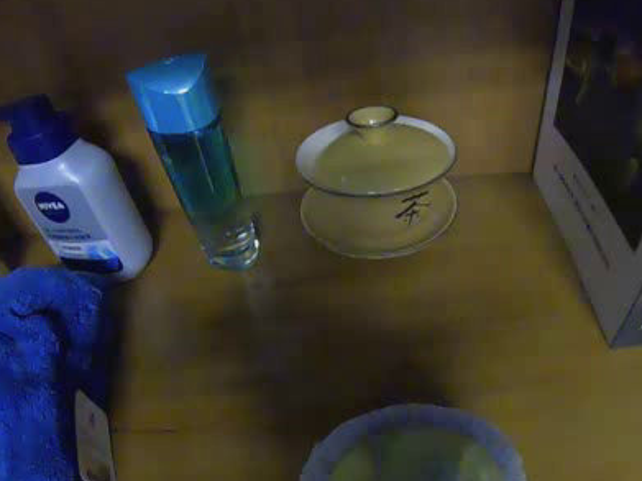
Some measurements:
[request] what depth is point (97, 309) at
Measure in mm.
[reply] 229 mm.
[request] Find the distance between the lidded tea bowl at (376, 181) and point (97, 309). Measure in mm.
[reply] 141 mm.
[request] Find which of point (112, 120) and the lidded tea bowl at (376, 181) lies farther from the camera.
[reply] Point (112, 120).
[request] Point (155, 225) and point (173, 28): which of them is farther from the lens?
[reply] Point (155, 225).
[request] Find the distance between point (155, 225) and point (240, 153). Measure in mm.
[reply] 76 mm.
